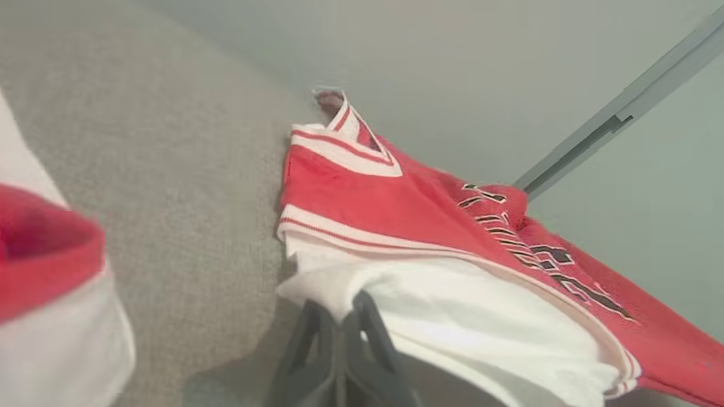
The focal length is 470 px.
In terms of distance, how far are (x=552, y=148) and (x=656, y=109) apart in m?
0.156

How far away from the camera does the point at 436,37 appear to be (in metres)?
0.568

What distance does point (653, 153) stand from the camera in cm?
76.3

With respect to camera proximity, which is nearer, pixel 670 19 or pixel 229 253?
pixel 229 253

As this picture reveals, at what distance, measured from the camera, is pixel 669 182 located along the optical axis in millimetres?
804

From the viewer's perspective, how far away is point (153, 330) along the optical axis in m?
0.139

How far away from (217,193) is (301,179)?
4.7cm

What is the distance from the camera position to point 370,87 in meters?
0.603

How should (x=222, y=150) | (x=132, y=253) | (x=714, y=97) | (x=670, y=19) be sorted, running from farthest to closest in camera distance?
(x=714, y=97)
(x=670, y=19)
(x=222, y=150)
(x=132, y=253)

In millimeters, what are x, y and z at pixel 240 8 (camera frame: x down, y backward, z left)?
(-208, -510, 131)

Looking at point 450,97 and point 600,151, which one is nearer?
point 450,97

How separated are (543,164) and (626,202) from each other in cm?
19.9

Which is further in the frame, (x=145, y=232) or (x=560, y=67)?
(x=560, y=67)

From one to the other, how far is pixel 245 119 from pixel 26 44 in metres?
0.103

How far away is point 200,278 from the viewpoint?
164mm

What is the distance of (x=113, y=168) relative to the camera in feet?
0.564

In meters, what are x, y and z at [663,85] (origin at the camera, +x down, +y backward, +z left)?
(-0.164, -0.671, -0.421)

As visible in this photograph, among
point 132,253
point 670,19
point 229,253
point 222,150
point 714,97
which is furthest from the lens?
point 714,97

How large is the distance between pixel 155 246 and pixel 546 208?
766mm

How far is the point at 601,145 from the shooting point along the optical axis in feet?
2.426

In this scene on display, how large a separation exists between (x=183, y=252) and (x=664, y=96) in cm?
74.0

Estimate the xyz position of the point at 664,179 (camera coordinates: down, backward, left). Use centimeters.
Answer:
(-4.0, -80.0, -50.8)

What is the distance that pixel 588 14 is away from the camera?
578mm
